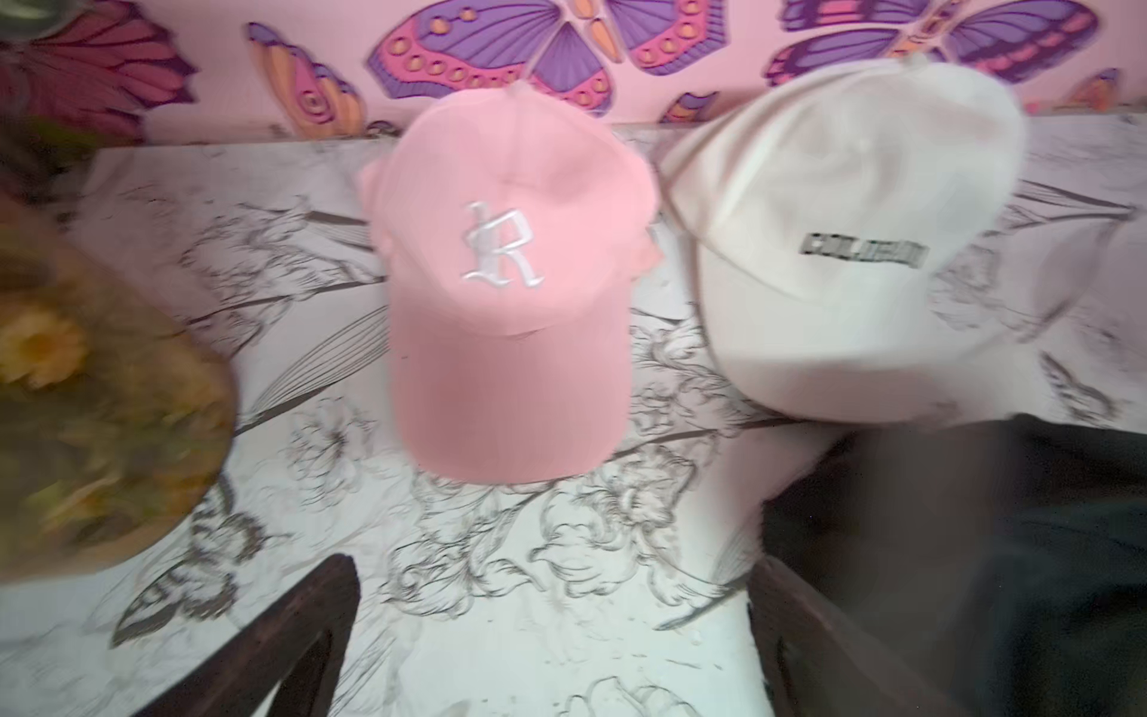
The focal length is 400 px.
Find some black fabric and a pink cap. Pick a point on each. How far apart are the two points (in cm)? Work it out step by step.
Black fabric: pixel (969, 536), depth: about 17.2 cm
Pink cap: pixel (511, 200), depth: about 20.3 cm
Difference across the image: about 24.7 cm
Depth difference = 20.3 - 17.2 = 3.1 cm
Distance = sqrt(difference across the image^2 + depth difference^2) = sqrt(24.7^2 + 3.1^2) = 24.9 cm
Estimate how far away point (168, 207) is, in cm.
31.6
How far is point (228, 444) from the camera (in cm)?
25.1
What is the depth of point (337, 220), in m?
0.322
